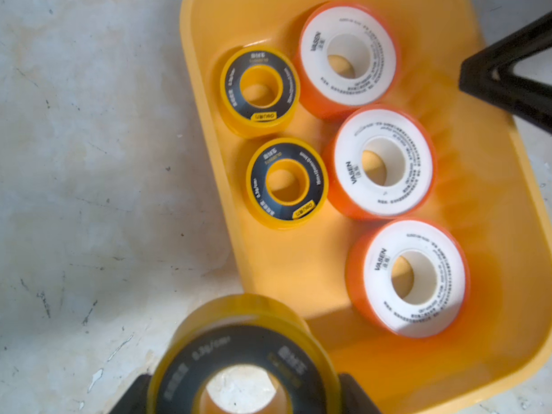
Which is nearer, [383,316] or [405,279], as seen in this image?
[383,316]

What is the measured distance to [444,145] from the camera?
209 mm

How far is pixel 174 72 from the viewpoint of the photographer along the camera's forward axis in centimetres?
21.7

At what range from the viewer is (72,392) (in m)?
0.17

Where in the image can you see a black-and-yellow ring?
(241, 347)

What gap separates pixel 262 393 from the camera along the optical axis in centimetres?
19.3

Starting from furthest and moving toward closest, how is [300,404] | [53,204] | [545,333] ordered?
[53,204]
[545,333]
[300,404]

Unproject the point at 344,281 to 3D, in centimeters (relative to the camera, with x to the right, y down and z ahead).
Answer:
(4.6, 4.8, 20.8)

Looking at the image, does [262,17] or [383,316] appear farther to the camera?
[262,17]

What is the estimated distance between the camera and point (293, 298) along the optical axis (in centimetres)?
20.1

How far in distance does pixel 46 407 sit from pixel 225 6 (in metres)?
0.25

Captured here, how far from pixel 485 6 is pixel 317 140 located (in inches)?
7.63

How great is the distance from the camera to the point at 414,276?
0.21 meters

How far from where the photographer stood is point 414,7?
0.678 feet

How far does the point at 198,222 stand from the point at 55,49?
0.15m

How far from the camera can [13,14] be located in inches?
8.01

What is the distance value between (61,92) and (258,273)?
0.18m

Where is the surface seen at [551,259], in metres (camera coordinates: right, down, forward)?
(0.140, 0.025, 0.166)
